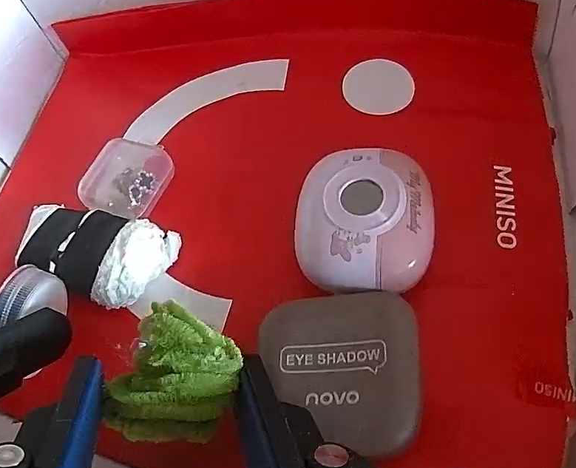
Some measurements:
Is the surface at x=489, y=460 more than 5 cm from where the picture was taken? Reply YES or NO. YES.
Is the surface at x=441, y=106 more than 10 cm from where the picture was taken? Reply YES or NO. YES.
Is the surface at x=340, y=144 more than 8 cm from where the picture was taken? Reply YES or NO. YES.
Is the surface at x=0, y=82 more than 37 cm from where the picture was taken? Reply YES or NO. NO.
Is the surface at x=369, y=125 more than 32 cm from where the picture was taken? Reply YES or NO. NO.
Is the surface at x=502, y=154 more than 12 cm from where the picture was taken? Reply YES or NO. YES.
